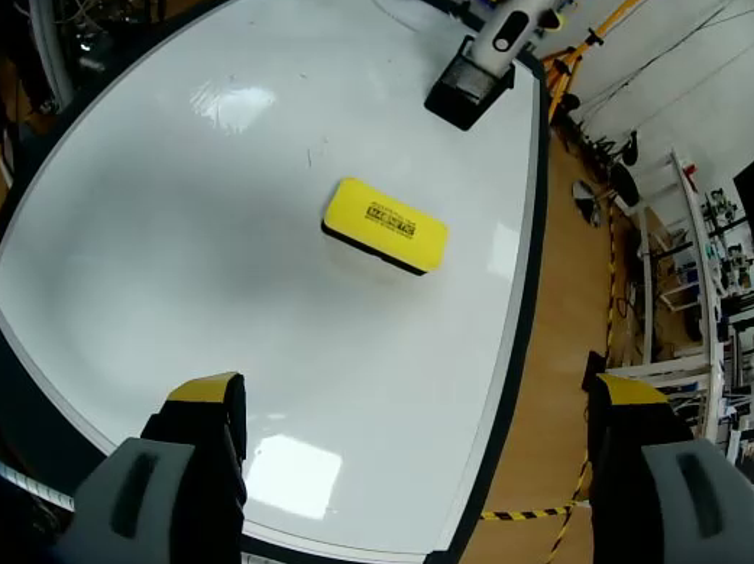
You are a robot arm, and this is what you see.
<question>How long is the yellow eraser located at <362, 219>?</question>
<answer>Estimated 108 mm.</answer>
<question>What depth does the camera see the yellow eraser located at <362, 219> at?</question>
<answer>Roughly 254 mm from the viewpoint.</answer>
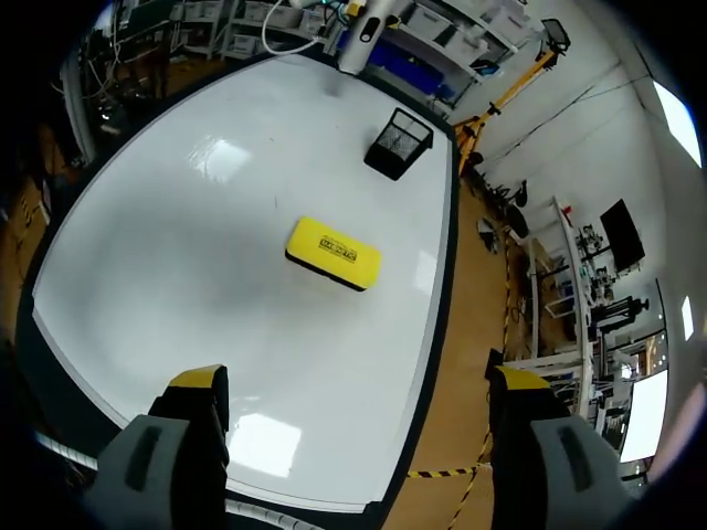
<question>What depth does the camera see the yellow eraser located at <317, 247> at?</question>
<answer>Roughly 254 mm from the viewpoint.</answer>
